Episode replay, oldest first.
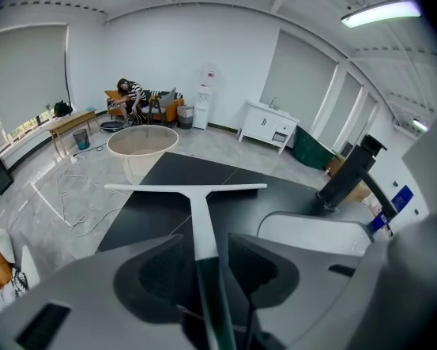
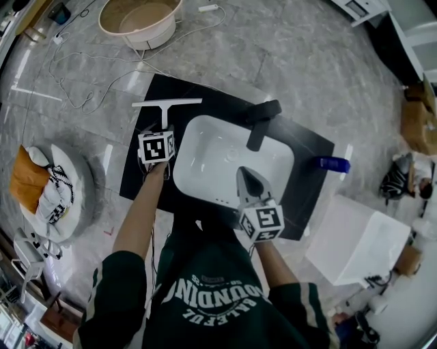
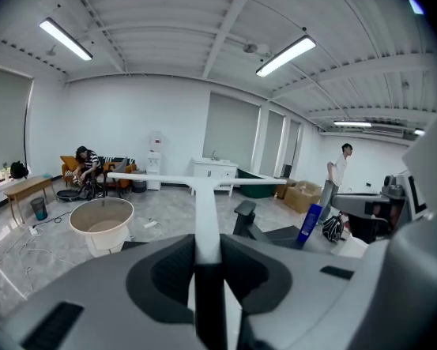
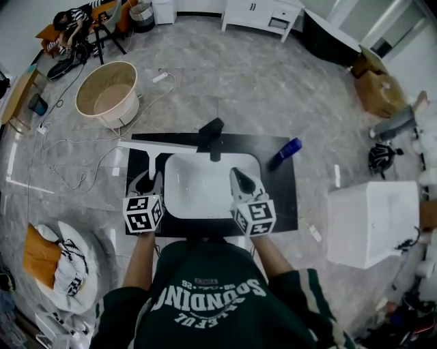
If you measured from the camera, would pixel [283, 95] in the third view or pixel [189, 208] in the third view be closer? pixel [189, 208] in the third view
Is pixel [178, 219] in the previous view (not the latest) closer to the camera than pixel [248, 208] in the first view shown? no
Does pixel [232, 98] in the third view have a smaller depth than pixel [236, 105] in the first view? no
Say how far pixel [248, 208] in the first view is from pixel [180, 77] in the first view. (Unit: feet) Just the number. 9
